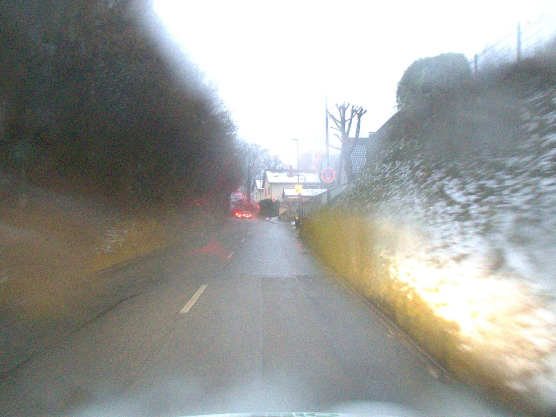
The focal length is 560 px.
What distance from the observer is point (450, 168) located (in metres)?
10.1

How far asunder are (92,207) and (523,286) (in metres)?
14.6

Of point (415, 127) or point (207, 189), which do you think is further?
point (207, 189)

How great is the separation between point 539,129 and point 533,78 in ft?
5.57

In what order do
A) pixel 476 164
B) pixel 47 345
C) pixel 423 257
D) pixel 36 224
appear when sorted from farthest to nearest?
pixel 36 224 > pixel 476 164 > pixel 423 257 > pixel 47 345

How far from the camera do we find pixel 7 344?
6.72m

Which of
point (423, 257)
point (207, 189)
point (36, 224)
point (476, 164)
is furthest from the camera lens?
point (207, 189)

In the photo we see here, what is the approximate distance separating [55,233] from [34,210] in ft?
2.63

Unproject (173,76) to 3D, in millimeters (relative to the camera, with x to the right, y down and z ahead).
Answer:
(-3075, -3689, 16365)

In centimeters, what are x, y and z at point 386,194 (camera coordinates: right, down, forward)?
(250, -31, 1305)

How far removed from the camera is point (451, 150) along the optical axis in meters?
10.7

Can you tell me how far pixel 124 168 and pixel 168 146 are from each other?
5.22m

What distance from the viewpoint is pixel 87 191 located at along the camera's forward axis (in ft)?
60.8

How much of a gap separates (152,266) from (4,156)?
197 inches

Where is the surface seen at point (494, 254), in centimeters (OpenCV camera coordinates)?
(239, 48, 625)

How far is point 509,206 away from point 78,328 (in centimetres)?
576

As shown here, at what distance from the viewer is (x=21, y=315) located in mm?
8646

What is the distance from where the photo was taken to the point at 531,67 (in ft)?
31.1

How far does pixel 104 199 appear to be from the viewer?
19276 mm

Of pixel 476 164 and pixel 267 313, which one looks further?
pixel 476 164

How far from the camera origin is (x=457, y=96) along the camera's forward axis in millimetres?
12360

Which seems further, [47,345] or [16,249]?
[16,249]

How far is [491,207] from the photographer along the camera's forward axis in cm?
752
